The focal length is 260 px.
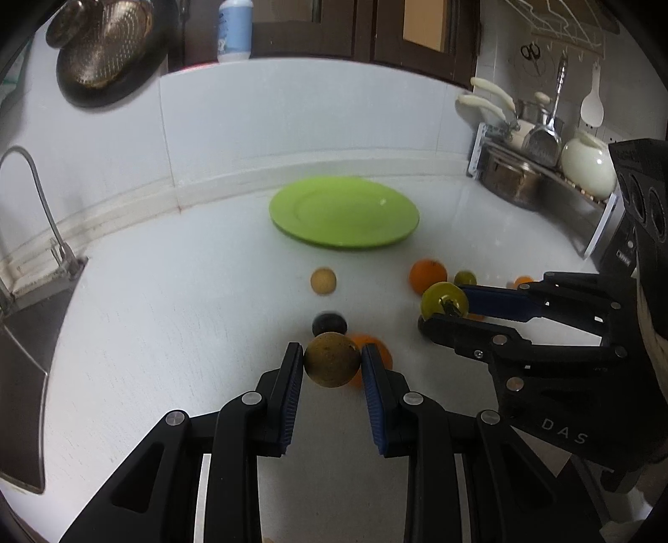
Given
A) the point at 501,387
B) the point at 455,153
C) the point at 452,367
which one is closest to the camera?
the point at 501,387

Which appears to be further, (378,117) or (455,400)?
(378,117)

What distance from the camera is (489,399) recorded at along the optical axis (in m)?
0.169

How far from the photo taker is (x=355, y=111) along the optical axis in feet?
1.398

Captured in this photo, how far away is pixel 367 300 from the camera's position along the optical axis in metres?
0.250

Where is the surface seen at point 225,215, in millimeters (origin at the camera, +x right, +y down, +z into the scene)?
(-167, -89, 371)

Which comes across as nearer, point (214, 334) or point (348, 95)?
point (214, 334)

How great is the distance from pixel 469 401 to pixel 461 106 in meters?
0.642

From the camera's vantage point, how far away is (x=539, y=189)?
1.510 ft

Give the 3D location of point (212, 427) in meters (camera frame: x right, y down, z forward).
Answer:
(-0.038, 0.048, 0.063)

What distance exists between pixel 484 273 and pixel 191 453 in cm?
34.2

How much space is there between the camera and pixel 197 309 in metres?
0.229

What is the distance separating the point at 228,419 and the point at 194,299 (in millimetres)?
209

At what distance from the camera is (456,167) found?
1.953ft

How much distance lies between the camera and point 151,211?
0.365 meters

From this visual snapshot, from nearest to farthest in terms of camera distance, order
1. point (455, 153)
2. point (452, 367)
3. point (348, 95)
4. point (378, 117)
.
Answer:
point (452, 367), point (348, 95), point (378, 117), point (455, 153)

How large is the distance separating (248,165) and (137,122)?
223 millimetres

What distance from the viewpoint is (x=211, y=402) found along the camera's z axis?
16.1 centimetres

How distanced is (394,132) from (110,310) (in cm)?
58.1

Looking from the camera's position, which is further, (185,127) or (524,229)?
(524,229)

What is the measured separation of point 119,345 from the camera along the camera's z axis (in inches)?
7.22

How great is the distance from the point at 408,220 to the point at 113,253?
0.454 meters

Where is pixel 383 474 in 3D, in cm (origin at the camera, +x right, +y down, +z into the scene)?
(3.3, 13.2, 12.9)
